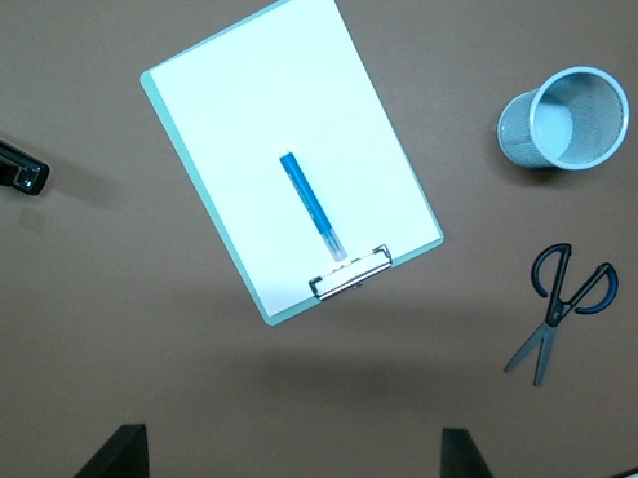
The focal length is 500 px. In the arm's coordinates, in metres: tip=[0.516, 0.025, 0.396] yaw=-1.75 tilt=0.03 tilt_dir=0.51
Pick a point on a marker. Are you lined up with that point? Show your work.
Marker: at (311, 207)
Spot straight below the gripper: (327, 281)
Gap right in the image ≈ -0.015 m
Gap up in the image ≈ 0.082 m
Image right, in the arm's axes = (cos(yaw), sin(yaw)) = (cos(-1.75), sin(-1.75)) = (-0.178, -0.984)
Image up, in the arm's axes = (-sin(yaw), cos(yaw)) = (0.984, -0.178)
Move = gap right · image right + gap up · image up = -0.015 · (-0.178, -0.984) + 0.082 · (0.984, -0.178) = (0.083, 0.000) m
Goal = tip + move = (0.516, 0.025) + (0.083, 0.000) = (0.599, 0.025) m
Length of the move = √(0.083² + 0.000²) = 0.083 m
Lined up (within 0.02 m)? 0.083 ≥ 0.02, so no
